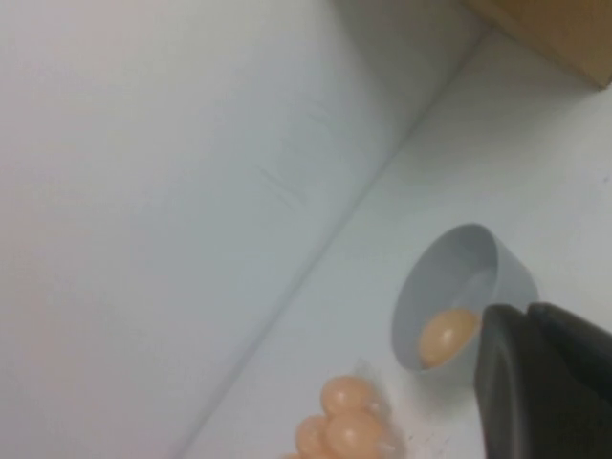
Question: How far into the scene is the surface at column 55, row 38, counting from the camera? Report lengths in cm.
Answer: roughly 65 cm

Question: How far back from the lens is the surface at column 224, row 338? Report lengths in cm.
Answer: roughly 85 cm

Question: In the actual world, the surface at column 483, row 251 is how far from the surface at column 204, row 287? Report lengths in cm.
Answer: roughly 46 cm

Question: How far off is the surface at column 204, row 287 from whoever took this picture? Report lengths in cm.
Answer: roughly 81 cm

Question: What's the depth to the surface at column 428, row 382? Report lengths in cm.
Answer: roughly 46 cm

